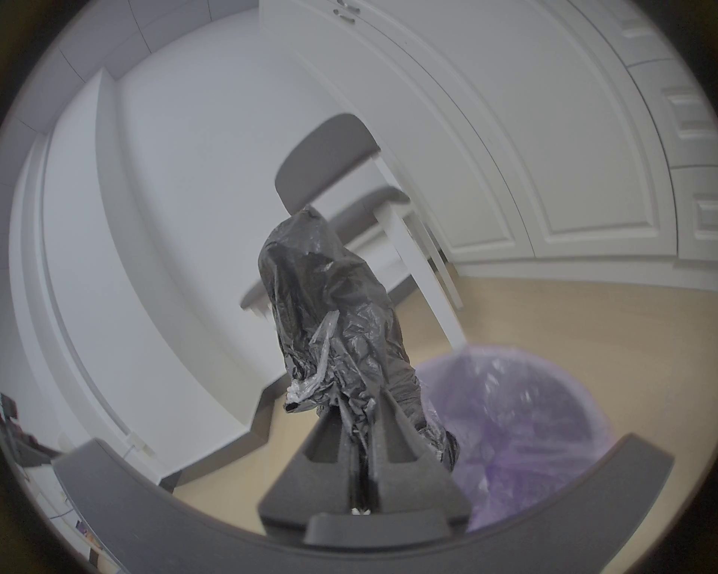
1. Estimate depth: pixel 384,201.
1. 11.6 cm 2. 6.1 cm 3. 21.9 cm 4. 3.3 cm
3
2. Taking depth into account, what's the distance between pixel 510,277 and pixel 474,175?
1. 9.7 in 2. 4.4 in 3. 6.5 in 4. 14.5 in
4
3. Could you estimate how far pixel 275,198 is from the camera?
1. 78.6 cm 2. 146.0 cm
1
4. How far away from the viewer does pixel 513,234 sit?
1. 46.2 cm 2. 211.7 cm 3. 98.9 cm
1
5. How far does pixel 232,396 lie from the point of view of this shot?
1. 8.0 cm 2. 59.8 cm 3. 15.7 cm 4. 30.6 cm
2
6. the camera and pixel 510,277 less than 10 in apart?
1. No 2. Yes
1
